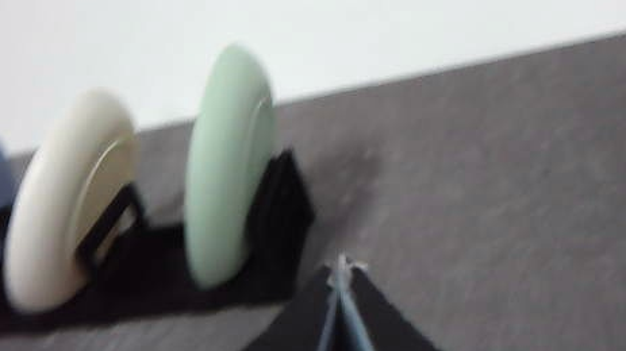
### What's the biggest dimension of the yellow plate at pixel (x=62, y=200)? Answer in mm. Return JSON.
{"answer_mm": 177}

